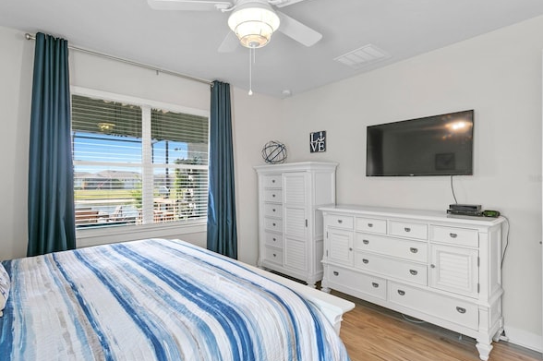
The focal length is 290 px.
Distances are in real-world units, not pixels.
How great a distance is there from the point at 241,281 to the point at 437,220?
1.70 metres

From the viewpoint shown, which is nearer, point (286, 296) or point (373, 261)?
point (286, 296)

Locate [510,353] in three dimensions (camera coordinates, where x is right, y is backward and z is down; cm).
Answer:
(177, -222, 128)

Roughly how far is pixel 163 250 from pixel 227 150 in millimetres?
1770

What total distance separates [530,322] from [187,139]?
3.61m

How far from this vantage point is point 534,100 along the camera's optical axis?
2272 mm

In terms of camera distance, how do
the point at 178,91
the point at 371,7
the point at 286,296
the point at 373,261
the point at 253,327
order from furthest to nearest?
the point at 178,91
the point at 373,261
the point at 371,7
the point at 286,296
the point at 253,327

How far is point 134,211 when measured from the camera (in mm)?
3092

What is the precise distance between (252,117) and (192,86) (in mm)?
922

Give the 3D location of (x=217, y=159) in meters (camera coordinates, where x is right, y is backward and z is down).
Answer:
(-0.66, -3.55, -0.26)

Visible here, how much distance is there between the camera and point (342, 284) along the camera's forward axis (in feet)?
10.0

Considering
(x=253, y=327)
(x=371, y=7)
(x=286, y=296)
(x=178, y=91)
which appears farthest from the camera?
(x=178, y=91)

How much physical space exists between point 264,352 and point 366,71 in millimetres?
3089

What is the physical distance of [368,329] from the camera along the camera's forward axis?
2539 millimetres

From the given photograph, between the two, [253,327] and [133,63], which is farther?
[133,63]

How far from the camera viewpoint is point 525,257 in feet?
7.60

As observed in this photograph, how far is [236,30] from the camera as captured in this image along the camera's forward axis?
5.56ft

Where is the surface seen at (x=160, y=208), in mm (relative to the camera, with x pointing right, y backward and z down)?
(-1257, -3271, 312)

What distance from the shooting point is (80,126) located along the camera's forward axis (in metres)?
2.77

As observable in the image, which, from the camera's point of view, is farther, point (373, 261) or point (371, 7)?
point (373, 261)

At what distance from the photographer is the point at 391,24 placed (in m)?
2.34

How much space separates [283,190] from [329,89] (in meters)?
1.42

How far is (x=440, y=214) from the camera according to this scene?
2.56m
